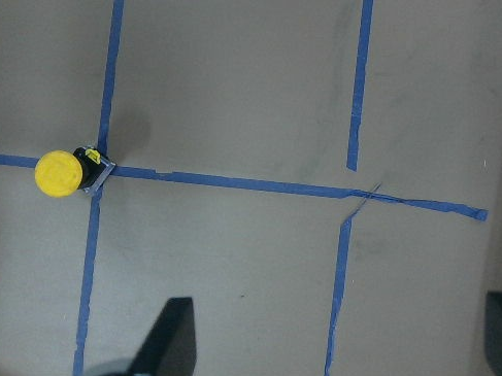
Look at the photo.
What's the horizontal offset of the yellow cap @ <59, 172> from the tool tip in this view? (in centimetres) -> 21.6 centimetres to the left
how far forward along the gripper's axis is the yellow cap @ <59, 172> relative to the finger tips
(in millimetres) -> Roughly 243 millimetres
